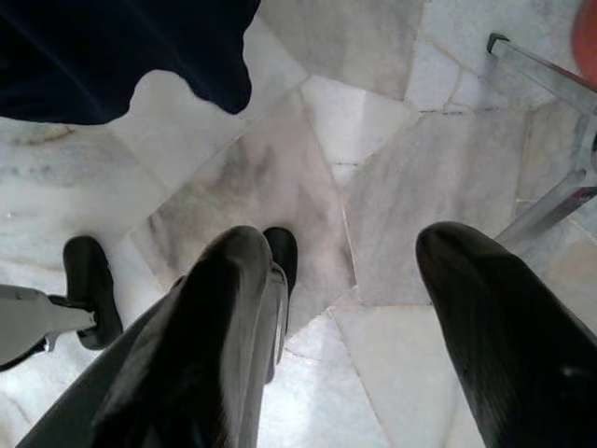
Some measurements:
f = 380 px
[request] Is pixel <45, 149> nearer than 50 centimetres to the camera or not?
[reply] No
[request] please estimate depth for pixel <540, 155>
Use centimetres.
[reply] The camera is 63 centimetres from pixel <540, 155>.
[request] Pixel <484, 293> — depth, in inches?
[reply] It's 3 inches away.
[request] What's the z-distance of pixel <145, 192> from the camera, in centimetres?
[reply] 64 centimetres.
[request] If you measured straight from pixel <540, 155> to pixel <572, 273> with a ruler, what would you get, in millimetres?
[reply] About 209 millimetres.
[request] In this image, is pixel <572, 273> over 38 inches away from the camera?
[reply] No
